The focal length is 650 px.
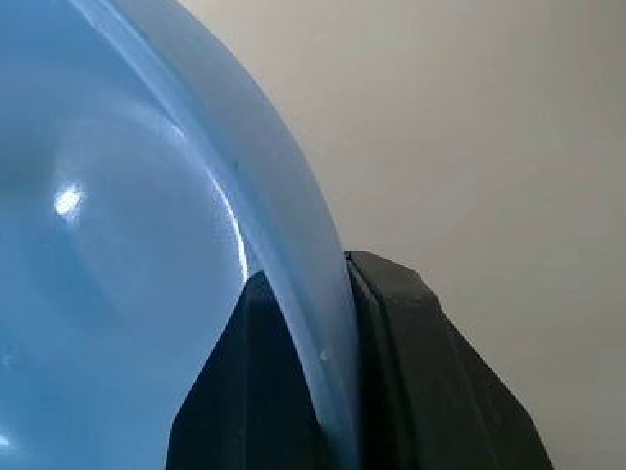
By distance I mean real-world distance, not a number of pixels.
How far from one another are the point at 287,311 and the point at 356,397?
0.013 metres

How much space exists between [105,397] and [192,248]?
4.5cm

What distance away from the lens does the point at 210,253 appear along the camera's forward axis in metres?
0.124

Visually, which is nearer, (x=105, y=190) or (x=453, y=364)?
(x=453, y=364)

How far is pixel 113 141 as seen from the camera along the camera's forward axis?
121mm

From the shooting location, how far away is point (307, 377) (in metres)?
0.064

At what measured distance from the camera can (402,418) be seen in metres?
0.062

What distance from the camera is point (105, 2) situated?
53 mm

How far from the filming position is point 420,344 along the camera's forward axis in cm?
6.9

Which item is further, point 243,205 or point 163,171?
point 163,171

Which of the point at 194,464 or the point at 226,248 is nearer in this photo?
the point at 194,464

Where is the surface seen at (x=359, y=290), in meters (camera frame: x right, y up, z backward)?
(0.005, -0.007, -0.078)

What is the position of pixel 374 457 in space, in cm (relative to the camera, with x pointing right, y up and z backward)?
(0.6, -2.3, -6.7)

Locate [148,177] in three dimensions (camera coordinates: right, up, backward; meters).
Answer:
(-0.032, 0.011, -0.123)

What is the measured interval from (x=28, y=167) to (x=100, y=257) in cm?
2.4

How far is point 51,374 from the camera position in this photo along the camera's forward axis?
14.4cm

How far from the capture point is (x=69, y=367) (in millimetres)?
143

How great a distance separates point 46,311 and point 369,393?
0.099 m

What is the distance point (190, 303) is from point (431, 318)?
6.9 centimetres

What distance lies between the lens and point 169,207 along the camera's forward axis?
124 mm
